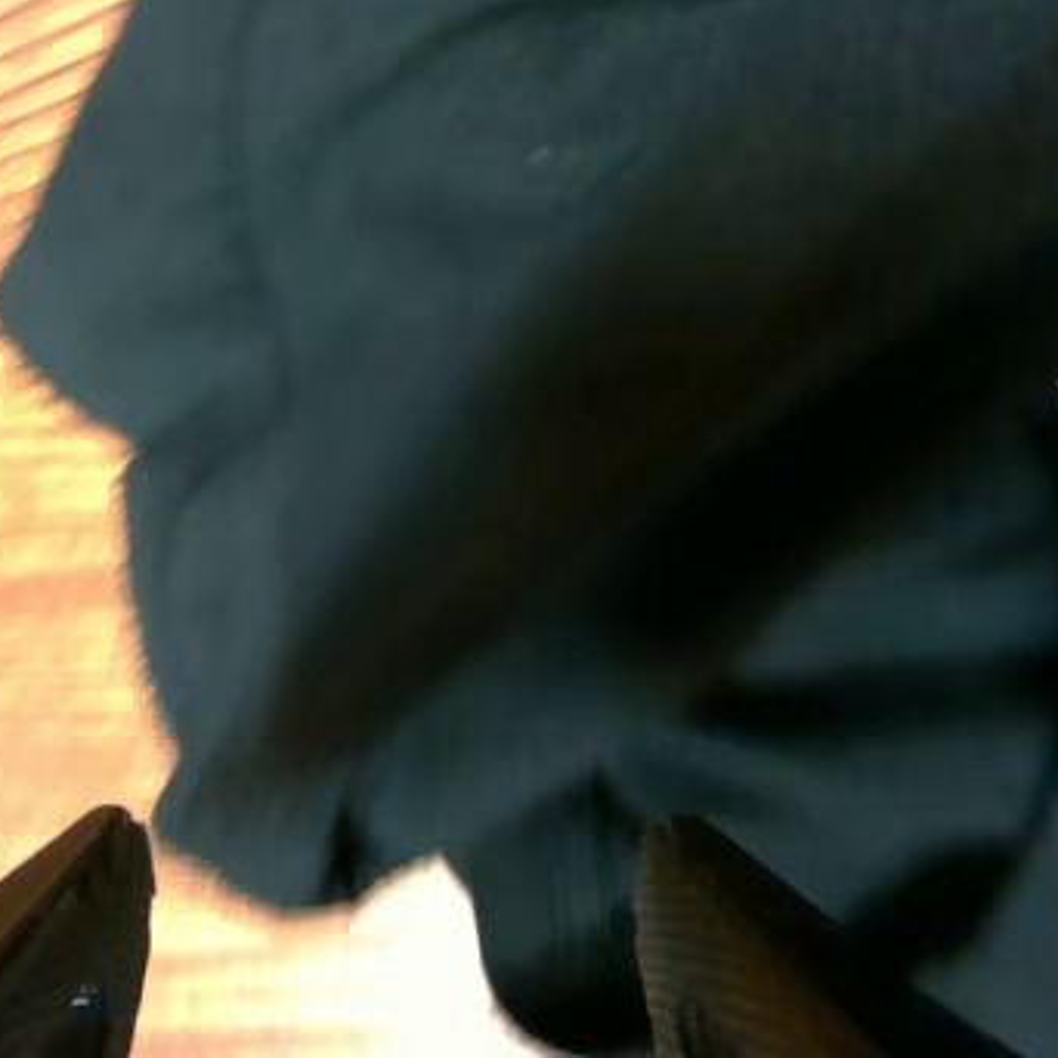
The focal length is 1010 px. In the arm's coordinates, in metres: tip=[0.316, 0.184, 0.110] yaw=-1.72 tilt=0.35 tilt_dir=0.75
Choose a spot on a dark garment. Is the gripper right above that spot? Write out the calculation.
Dark garment: at (573, 270)
Spot straight below the gripper: (550, 549)
Offset right in the image: about 0.003 m
Offset up in the image: about 0.056 m
Image right, in the arm's axes = (cos(yaw), sin(yaw)) = (cos(-1.72), sin(-1.72)) = (-0.149, -0.989)
Image up, in the arm's axes = (-sin(yaw), cos(yaw)) = (0.989, -0.149)
Move = offset right * image right + offset up * image up = 0.003 * (-0.149, -0.989) + 0.056 * (0.989, -0.149) = (0.055, -0.011) m
New position = tip + move = (0.316, 0.184) + (0.055, -0.011) = (0.371, 0.173) m
Length of the move = sqrt(0.055^2 + (-0.011)^2) = 0.056 m
Lined up (within 0.02 m)? 0.056 >= 0.02, so no
